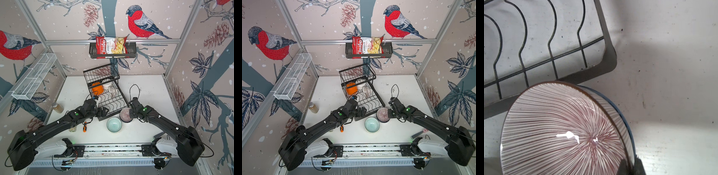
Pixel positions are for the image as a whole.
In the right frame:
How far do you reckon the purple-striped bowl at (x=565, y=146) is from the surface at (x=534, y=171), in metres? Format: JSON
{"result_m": 0.030}
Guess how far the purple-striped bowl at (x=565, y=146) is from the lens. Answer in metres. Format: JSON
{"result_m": 0.155}
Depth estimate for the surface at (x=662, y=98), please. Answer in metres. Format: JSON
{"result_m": 0.161}
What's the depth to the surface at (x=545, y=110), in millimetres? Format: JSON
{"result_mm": 140}
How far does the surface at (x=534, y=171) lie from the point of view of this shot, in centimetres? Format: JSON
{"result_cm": 14.6}
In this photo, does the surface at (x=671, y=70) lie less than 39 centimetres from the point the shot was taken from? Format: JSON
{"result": true}
